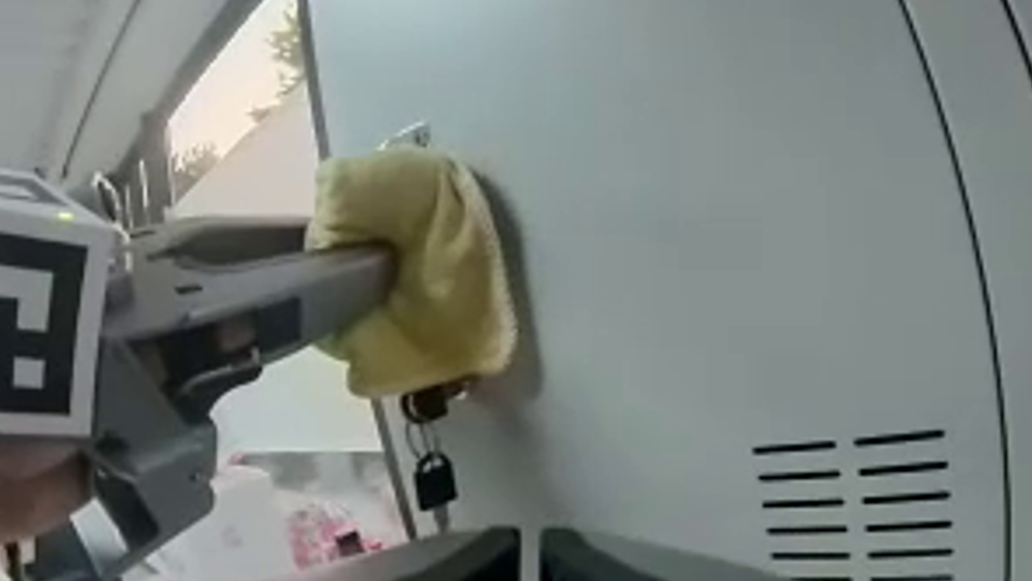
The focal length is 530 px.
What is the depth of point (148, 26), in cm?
180.5
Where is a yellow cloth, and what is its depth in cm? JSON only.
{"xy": [442, 327], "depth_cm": 23.8}
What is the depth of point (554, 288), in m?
0.225
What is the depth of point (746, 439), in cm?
18.3
